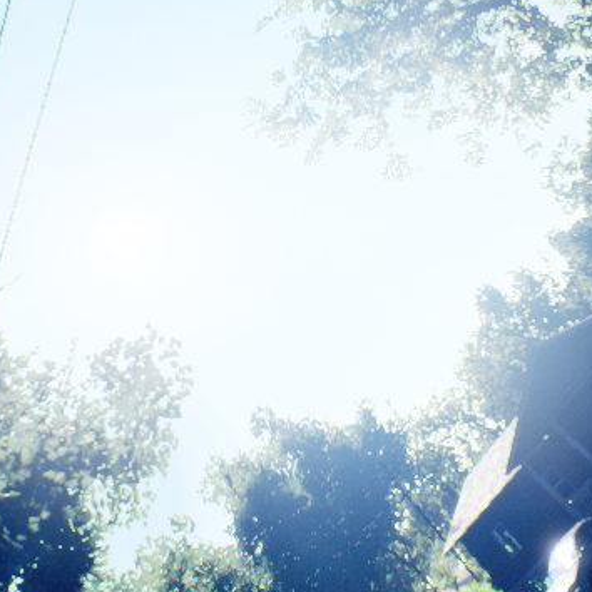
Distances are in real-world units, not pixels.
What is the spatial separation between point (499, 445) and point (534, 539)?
5917 millimetres

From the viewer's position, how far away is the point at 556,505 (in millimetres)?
29385

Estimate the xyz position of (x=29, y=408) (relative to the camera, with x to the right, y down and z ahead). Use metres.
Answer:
(-6.20, 2.48, 13.15)

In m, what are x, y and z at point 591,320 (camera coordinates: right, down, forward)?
(11.69, 0.77, 21.27)

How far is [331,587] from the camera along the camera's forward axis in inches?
3025

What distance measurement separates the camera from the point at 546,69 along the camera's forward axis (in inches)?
616

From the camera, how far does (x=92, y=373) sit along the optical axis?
66.7ft

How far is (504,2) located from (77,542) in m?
24.7

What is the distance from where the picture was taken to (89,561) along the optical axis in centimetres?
1995

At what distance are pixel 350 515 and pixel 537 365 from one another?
6521cm

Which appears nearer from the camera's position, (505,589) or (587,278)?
(505,589)

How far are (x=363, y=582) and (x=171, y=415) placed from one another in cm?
6757

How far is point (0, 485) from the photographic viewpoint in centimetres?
1352

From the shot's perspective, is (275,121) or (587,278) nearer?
(275,121)

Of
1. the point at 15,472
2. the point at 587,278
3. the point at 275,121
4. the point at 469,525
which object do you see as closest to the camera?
the point at 15,472

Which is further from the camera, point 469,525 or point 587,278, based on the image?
point 587,278

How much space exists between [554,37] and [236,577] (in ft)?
287

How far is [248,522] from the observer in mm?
76218

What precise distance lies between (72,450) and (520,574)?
88.6ft

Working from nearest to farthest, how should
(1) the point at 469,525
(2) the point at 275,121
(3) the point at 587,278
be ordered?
(2) the point at 275,121 < (1) the point at 469,525 < (3) the point at 587,278

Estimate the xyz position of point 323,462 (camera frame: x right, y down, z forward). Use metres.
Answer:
(4.22, 23.52, 83.40)

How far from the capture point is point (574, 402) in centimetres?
2627

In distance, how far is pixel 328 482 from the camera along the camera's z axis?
262ft
